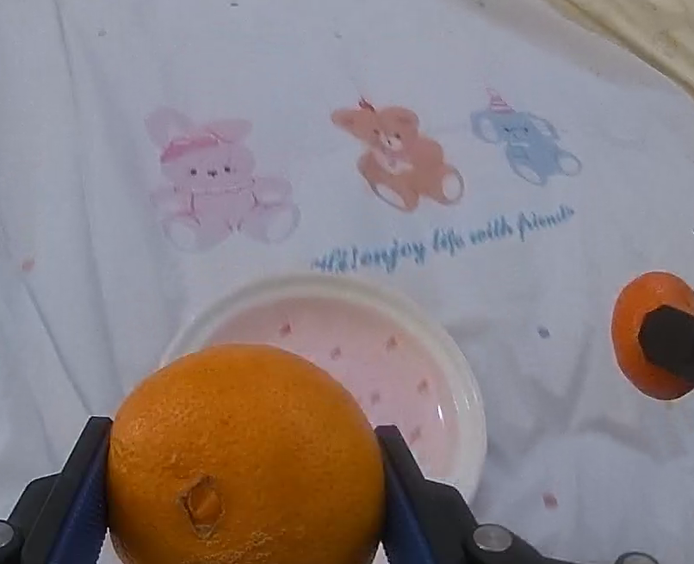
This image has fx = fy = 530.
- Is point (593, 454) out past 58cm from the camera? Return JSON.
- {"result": false}
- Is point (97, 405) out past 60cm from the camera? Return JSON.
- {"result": false}
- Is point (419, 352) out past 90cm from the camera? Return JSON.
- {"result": false}
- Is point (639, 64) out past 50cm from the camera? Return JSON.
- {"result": true}
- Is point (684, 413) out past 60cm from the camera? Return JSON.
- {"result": false}
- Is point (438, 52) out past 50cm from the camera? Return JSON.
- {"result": true}
